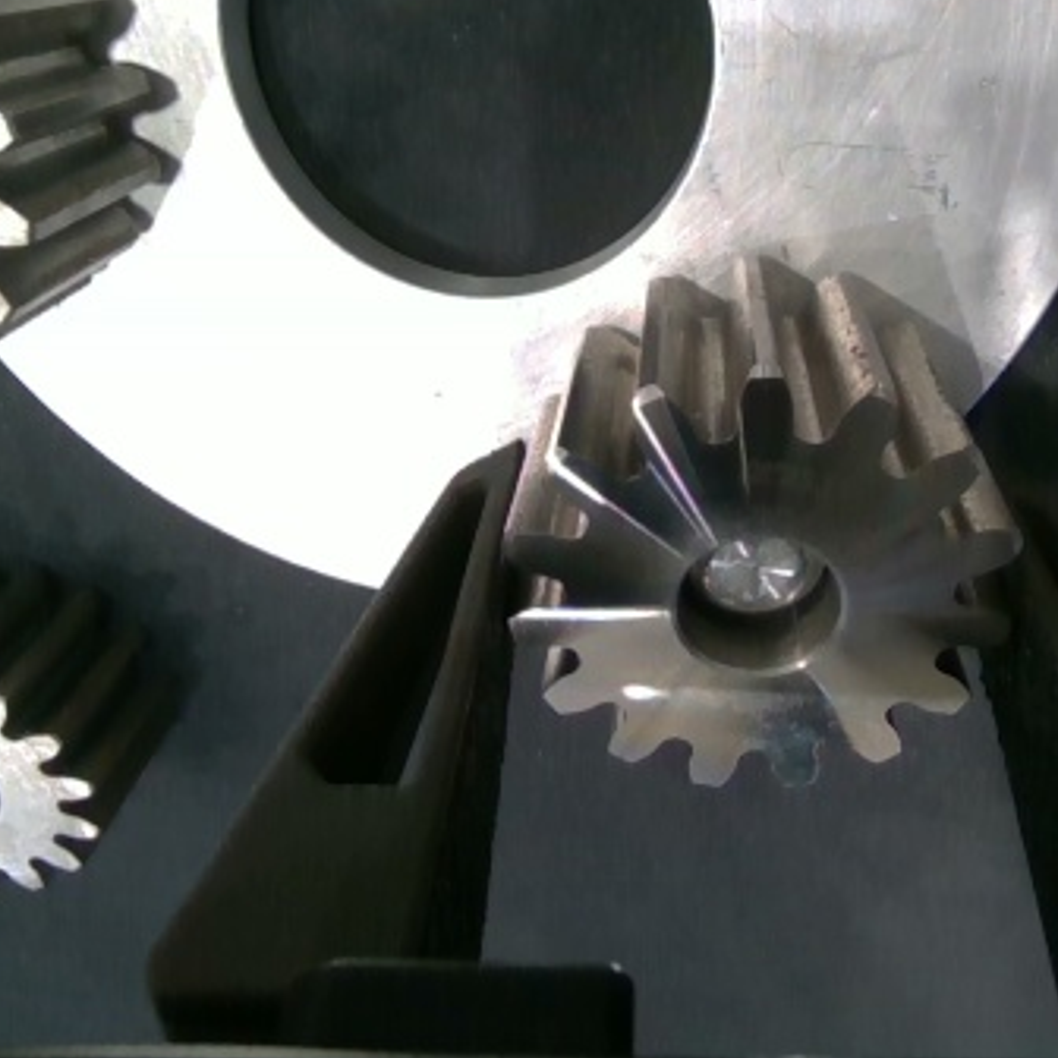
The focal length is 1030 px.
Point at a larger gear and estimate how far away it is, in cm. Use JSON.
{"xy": [763, 521], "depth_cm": 9.5}
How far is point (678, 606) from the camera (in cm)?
10.2
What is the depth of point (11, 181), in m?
0.09
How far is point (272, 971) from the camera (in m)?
0.07
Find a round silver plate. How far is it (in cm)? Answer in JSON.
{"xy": [272, 376], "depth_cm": 12.0}
